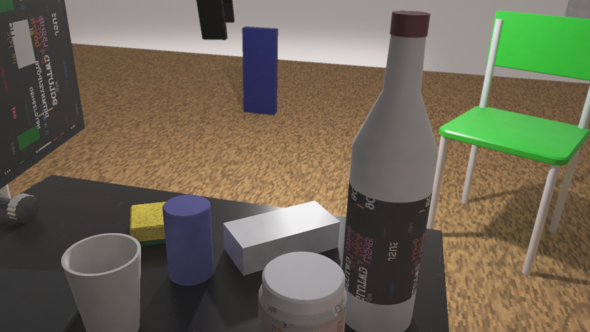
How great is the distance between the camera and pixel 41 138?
543 millimetres

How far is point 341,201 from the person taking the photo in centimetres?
219.1

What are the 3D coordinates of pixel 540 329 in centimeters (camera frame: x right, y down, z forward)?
(75.6, 50.2, 147.2)

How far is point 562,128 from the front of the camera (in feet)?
5.924

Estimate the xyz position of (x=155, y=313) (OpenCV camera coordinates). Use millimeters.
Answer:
(-144, 152, 490)

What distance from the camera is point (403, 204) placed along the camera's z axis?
1.340ft

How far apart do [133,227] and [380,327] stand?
12.58 inches

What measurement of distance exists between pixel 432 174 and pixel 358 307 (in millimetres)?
151

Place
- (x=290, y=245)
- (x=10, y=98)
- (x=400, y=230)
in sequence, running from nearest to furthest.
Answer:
(x=400, y=230)
(x=10, y=98)
(x=290, y=245)

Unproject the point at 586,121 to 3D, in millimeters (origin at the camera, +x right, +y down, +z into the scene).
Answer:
(1093, -167, 1792)

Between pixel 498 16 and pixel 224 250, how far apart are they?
171.5 centimetres

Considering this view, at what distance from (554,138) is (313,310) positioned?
1.631 metres

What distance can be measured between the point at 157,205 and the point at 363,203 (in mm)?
330

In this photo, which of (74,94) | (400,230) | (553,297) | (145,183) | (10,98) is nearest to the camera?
(400,230)

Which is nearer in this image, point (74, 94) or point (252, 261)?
point (252, 261)

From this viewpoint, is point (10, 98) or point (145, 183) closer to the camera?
point (10, 98)

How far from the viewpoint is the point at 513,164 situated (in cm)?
264.7

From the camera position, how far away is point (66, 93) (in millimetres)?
593

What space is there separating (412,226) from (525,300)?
1406 mm

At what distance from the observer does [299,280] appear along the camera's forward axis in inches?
14.74

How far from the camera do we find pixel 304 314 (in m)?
0.357

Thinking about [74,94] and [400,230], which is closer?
[400,230]

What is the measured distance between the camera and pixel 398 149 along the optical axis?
1.289ft
